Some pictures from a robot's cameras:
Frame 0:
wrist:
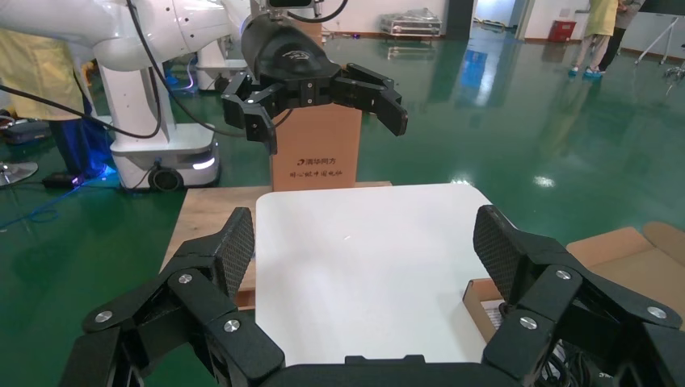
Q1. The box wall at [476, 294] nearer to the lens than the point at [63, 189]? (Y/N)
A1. Y

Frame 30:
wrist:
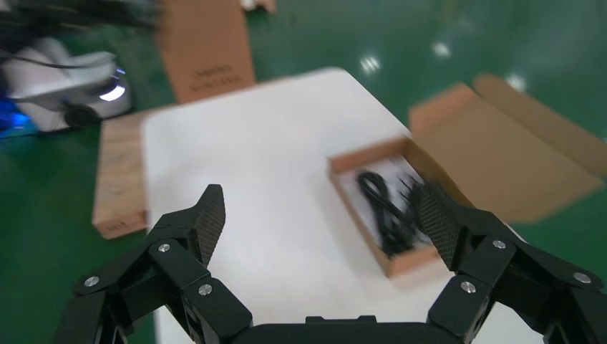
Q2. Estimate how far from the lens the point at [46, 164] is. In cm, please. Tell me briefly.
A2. Looks like 184.4 cm.

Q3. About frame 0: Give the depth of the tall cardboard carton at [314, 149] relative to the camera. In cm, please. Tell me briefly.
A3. The camera is 160.2 cm from the tall cardboard carton at [314, 149].

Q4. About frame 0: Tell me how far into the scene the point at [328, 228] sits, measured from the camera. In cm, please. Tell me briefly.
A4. Its depth is about 79.0 cm.

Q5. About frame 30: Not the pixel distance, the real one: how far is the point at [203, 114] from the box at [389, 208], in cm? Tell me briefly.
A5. That's roughly 54.7 cm.

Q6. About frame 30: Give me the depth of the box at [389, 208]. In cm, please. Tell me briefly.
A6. Roughly 54.5 cm from the viewpoint.

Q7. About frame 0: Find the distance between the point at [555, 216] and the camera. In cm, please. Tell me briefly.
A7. It's roughly 214.1 cm from the lens.

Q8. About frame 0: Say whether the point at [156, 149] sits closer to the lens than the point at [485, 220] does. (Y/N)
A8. N

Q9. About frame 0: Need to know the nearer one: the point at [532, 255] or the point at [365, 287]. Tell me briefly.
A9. The point at [532, 255] is the nearer one.

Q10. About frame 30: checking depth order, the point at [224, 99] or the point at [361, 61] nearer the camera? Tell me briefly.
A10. Going with the point at [224, 99].

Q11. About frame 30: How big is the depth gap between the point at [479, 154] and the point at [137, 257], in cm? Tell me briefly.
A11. About 46.4 cm.

